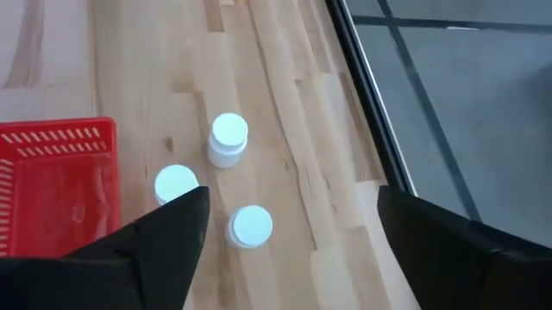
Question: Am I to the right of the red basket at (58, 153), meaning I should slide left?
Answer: yes

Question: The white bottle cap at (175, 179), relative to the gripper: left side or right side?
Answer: left

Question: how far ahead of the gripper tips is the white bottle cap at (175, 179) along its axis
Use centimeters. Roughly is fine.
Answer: 13cm

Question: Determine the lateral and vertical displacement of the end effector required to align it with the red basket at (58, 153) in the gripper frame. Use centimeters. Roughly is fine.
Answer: 24cm left / 5cm down

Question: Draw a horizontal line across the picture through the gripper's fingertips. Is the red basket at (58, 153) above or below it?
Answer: above

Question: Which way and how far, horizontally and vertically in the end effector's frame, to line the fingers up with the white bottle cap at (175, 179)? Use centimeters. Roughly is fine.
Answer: 10cm left / 5cm down

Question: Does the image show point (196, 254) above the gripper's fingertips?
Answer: no

